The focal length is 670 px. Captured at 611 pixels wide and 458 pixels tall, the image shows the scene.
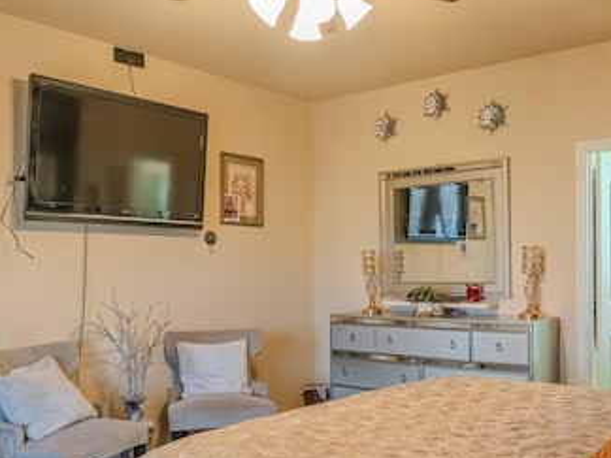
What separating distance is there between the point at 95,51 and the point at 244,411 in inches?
94.4

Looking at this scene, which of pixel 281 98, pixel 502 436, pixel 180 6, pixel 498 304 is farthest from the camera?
pixel 281 98

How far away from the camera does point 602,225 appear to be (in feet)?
14.1

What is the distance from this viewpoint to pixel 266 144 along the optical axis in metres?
5.39

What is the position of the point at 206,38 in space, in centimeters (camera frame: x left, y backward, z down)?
(59, -421, -115)

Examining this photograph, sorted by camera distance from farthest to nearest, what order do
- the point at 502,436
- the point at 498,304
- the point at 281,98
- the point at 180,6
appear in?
1. the point at 281,98
2. the point at 498,304
3. the point at 180,6
4. the point at 502,436

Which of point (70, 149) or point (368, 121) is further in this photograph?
point (368, 121)

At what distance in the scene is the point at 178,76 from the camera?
478 centimetres

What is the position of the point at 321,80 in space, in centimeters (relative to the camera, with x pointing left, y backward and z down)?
(-13, -509, -111)

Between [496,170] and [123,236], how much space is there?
255 centimetres

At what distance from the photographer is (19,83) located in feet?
13.2

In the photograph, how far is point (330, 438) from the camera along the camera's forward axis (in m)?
1.98

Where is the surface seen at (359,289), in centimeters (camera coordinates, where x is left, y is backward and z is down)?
(-44, -534, 49)

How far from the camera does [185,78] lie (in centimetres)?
483

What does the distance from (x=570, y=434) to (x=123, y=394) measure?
122 inches

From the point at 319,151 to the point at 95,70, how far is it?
200 centimetres

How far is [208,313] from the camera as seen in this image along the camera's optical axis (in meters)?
4.86

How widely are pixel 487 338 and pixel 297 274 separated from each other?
6.26 ft

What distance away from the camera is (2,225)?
153 inches

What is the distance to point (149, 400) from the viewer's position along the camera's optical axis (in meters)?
4.48

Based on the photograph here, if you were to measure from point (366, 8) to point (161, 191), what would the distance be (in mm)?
2118

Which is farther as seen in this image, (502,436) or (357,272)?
(357,272)
